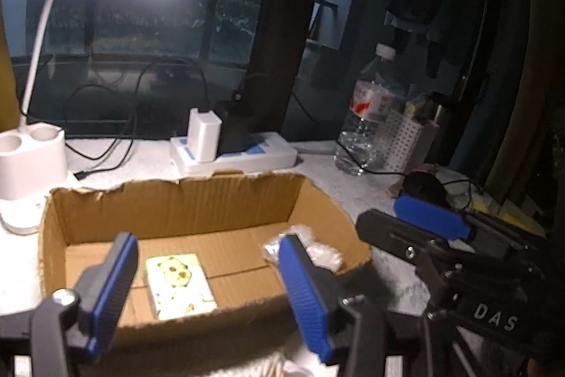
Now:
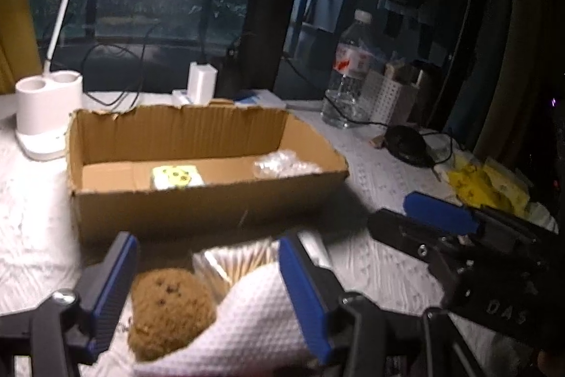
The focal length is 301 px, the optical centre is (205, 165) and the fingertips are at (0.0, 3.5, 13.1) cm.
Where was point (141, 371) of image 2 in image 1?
out of view
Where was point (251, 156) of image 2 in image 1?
[260, 229]
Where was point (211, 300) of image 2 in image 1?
out of view
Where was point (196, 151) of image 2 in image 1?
[198, 225]
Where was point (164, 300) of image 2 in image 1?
out of view
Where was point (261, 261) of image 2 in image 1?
out of view
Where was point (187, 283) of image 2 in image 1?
out of view
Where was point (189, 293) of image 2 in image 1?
out of view
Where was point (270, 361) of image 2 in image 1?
out of view
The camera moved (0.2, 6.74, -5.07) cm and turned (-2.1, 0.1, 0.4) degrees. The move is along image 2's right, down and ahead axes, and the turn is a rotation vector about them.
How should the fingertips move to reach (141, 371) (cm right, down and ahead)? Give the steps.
In image 1: out of view, so can't triangulate
Depth ≈ 13.3 cm
Right of the camera ≈ -3.5 cm
Down from the camera ≈ 11.2 cm
From the fingertips = (right, down, depth) − fingertips = (-3.5, 11.2, 13.3) − (0.0, 3.5, 13.1) = (-3.5, 7.7, 0.2) cm
Would the fingertips close on that exact spot? no
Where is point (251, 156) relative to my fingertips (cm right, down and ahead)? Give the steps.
In image 1: (260, 229)
Lens distortion: small
Corrected for the turn = (260, 229) rotated by (2.1, -0.1, -0.4) degrees = (259, 217)
Disparity in y = 217 − 156 = 61 px
Pixels from centre = 217 − 165 = 52 px
Depth = (focal length × move down − pixels from centre × move ahead) ÷ disparity = (301 × 6.74 − 52 × (-5.07)) ÷ 61 = (2028.74 − (-263.64)) ÷ 61 = 2292.38 ÷ 61 = 37.6 cm
Right of the camera = (x − centre x) × depth ÷ focal length = (251 − 205) × 37.6 ÷ 301 = 5.7 cm
Down from the camera = (y − centre y) × depth ÷ focal length = (156 − 165) × 37.6 ÷ 301 = -1.1 cm
From the fingertips = (right, down, depth) − fingertips = (5.7, -1.1, 37.6) − (0.0, 3.5, 13.1) = (5.7, -4.6, 24.5) cm
Would the fingertips close on that exact spot? no
